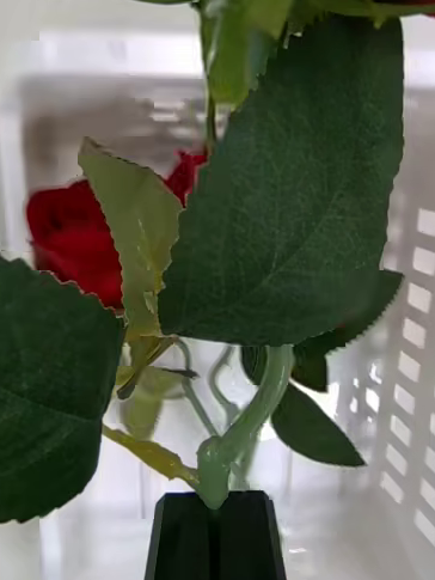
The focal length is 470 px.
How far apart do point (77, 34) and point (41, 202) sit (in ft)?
0.33

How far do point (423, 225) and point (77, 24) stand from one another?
0.802 feet

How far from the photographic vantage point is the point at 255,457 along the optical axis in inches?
13.99

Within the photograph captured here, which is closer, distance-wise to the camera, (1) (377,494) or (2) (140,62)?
(2) (140,62)

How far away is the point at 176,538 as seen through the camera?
0.295 ft

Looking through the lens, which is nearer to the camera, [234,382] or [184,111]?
[184,111]

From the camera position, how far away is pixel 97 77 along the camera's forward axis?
0.27 metres

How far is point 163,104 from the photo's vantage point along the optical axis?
0.27m

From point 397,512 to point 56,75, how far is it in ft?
1.24

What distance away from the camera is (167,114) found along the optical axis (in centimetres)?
27.0

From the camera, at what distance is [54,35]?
0.26 meters

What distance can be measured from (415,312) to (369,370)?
0.184ft

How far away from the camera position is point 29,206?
247mm

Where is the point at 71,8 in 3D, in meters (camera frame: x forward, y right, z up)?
(0.256, -0.083, 0.159)

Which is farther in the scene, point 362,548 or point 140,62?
point 362,548

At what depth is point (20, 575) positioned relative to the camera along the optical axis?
0.36 m

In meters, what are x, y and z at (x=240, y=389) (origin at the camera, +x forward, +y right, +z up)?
(0.330, 0.016, -0.069)

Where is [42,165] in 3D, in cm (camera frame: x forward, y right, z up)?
(26.7, -10.2, 7.2)

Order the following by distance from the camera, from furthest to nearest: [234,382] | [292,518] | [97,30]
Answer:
[292,518] → [234,382] → [97,30]

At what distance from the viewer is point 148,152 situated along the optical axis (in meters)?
0.28

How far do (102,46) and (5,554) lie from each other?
0.37 m

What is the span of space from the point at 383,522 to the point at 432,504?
62mm

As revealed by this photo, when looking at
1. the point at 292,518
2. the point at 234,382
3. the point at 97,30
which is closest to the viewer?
the point at 97,30
